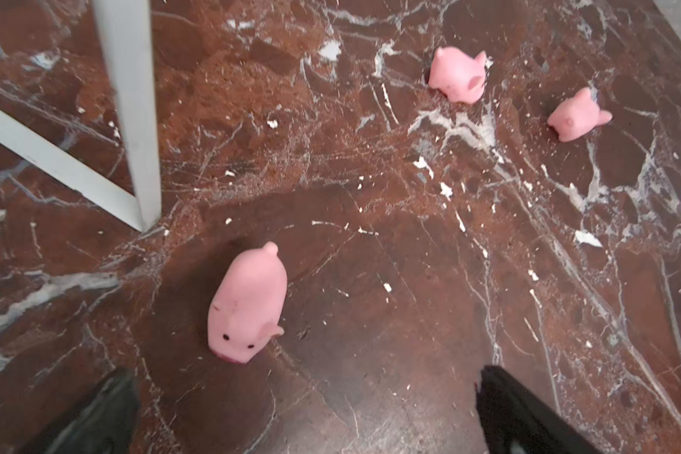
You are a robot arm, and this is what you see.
How far away along the pointing direction is the pink pig @ column 244, row 313 from the gripper fingertips, in m?
0.051
To line the hand up with the toy @ column 457, row 77, how far left or right, and how far up or down, in m? Positive means right and down.
[0.116, -0.038]
The pink pig @ column 244, row 313 - right of the hand or not? Yes or no?
no
Range to the toy @ column 457, row 77, in m?
0.264
